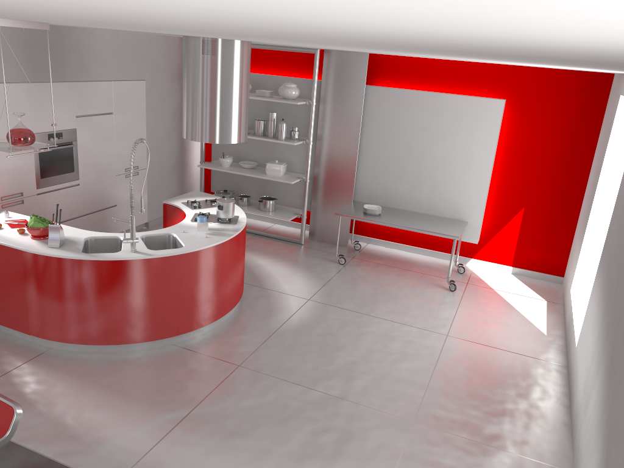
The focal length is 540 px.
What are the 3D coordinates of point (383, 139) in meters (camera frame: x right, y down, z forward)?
(0.93, -1.23, 7.04)

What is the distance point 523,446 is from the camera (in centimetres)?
387

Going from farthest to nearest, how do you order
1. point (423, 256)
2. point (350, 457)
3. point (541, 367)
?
point (423, 256), point (541, 367), point (350, 457)

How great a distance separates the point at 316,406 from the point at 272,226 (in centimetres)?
437

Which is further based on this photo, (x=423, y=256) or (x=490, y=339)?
(x=423, y=256)

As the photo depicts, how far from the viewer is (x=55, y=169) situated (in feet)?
19.6

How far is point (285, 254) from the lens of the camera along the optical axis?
23.4 feet

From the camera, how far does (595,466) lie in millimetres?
3101

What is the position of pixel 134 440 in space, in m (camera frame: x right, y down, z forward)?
(-1.19, 1.38, 3.62)

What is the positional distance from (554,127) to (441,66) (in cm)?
156

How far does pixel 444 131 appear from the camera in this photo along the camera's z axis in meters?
6.71

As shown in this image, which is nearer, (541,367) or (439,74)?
(541,367)

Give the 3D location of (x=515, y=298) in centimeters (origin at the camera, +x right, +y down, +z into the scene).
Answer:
(239, 76, 636)

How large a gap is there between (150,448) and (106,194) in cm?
404

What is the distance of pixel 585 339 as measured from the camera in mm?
4351

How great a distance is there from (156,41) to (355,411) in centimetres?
543

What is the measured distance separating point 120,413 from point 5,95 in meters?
2.51

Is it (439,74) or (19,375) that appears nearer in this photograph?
(19,375)

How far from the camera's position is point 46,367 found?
4315 millimetres

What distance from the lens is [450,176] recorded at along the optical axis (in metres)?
6.83

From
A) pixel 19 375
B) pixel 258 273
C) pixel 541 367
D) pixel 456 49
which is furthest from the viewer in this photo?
pixel 258 273

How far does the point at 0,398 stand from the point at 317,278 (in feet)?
13.7

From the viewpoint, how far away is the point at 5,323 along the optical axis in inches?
184
